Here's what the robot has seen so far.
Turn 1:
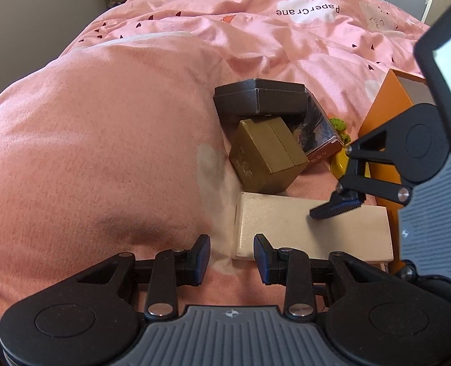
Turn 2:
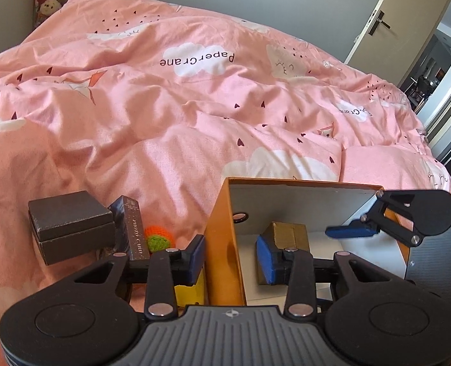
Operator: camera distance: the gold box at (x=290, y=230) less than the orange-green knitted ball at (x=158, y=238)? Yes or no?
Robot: no
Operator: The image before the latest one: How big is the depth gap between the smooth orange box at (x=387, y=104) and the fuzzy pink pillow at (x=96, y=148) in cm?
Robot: about 10.4 centimeters
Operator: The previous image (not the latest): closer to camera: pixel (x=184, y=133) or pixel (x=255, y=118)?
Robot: pixel (x=184, y=133)
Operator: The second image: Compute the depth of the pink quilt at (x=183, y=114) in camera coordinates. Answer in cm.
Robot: about 37.2 centimeters
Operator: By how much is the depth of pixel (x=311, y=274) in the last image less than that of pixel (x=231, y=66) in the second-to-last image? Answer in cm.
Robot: 20.8 centimeters
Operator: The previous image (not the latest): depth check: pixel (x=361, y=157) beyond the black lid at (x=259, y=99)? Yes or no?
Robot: no
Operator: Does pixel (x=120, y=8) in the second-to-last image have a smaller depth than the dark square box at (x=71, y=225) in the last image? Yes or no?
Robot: no
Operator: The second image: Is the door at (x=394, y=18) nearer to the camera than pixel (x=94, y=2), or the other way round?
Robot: pixel (x=94, y=2)
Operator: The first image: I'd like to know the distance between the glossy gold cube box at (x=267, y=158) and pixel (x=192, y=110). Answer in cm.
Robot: about 7.3 centimeters
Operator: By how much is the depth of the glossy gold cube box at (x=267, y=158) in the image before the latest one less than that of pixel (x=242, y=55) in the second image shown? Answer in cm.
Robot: 32.7 centimeters
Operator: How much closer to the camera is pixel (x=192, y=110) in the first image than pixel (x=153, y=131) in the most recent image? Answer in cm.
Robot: 14.6 centimeters
